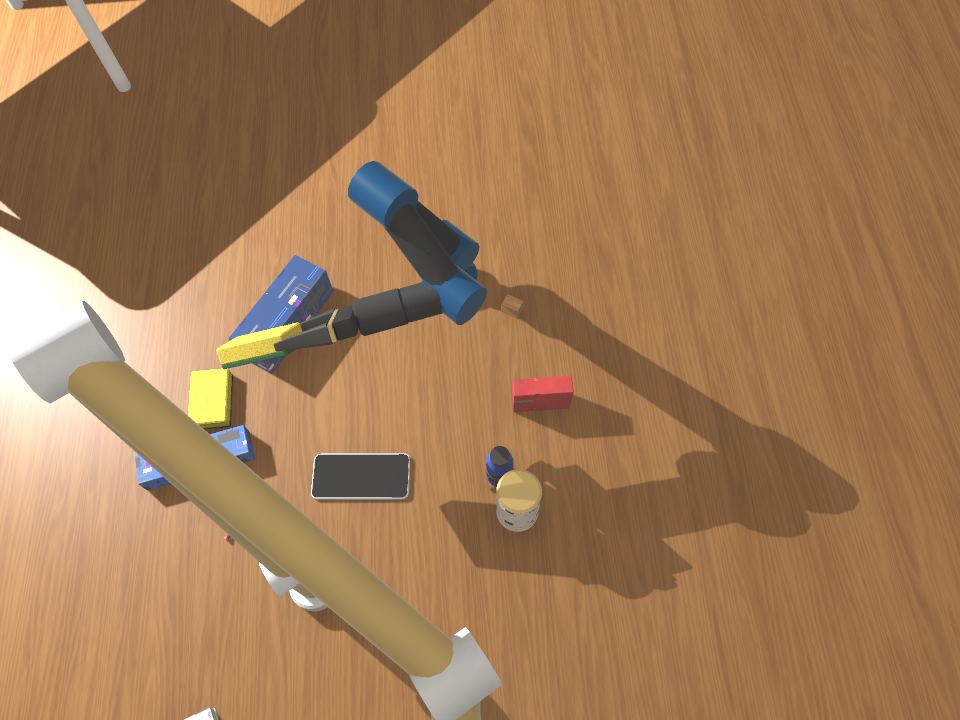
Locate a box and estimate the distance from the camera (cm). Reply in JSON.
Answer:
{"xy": [542, 393], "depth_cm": 124.8}

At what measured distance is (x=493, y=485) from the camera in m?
1.256

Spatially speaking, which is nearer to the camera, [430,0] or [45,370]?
[45,370]

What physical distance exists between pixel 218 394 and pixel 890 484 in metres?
1.100

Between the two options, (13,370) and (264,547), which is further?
(13,370)

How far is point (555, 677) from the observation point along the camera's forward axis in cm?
113.5

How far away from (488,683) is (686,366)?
84.3 cm

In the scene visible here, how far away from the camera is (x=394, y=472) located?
126.2 cm

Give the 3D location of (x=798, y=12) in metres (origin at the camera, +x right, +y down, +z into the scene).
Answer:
(0.689, -0.751, 1.692)

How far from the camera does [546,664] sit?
114.2 centimetres

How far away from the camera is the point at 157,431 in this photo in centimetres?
56.5

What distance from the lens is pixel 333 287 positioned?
1421 millimetres

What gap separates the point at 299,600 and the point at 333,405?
12.82 inches

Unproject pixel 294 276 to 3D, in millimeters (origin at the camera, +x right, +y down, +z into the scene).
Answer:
(-319, -144, 1347)

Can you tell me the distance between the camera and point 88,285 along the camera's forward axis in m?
1.433

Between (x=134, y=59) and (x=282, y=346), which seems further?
(x=134, y=59)

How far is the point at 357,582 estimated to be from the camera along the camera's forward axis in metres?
0.597

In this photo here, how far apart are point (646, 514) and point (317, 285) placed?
668mm
